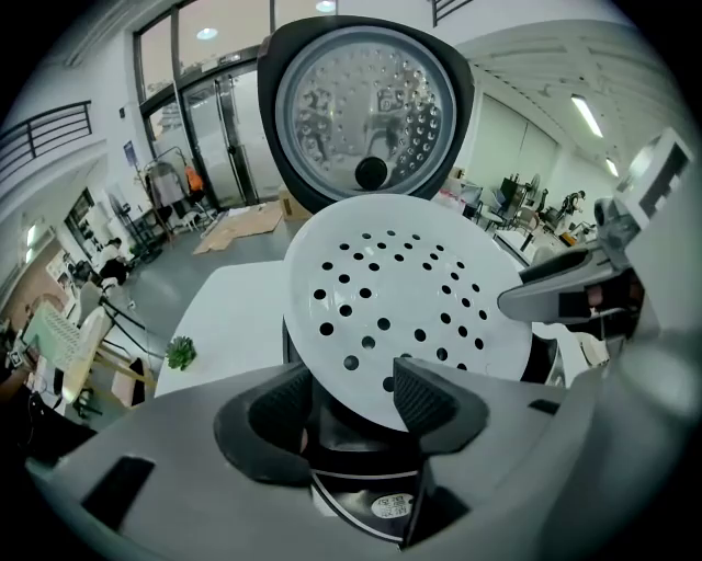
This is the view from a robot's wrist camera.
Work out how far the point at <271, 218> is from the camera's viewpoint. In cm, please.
Estimated at 232 centimetres.
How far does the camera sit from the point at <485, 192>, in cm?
The point at <485, 192> sits about 235 centimetres away.
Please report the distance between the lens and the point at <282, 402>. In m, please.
It's about 0.06 metres away.
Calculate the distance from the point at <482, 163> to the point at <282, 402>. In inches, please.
Around 161 inches.
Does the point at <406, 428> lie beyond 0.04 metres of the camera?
yes
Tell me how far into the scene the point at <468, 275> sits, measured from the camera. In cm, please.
Approximately 15 centimetres.
